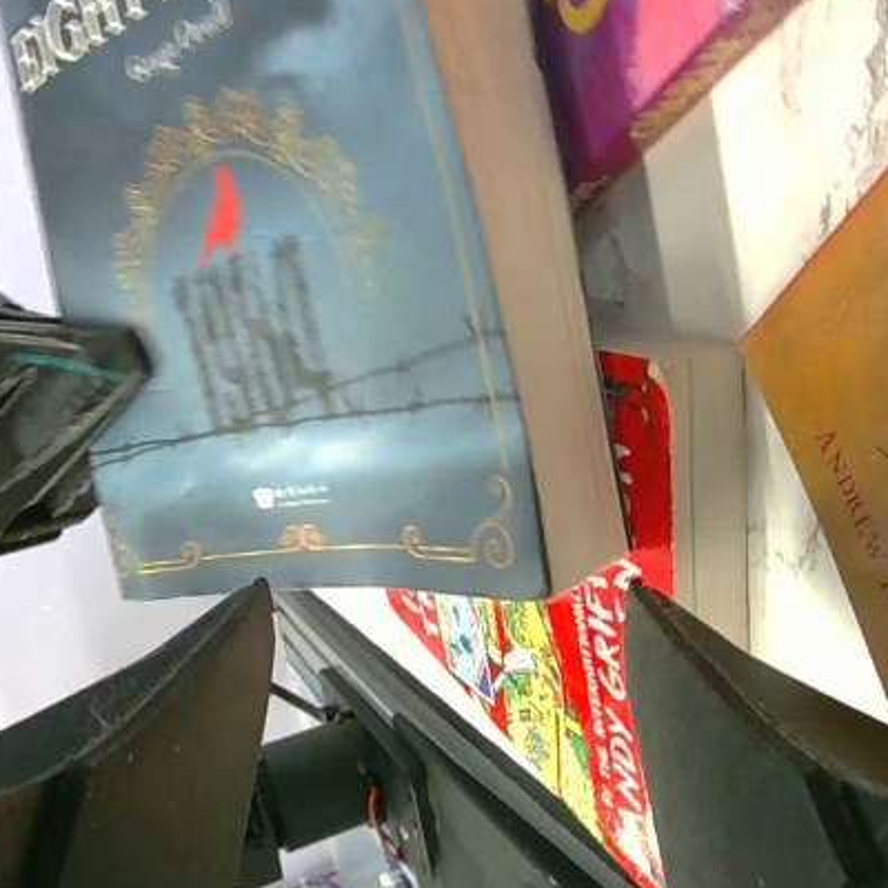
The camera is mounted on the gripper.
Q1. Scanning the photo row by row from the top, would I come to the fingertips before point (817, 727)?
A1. yes

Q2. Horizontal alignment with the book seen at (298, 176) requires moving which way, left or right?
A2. left

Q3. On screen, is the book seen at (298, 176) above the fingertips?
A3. yes

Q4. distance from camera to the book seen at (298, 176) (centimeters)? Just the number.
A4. 16.8

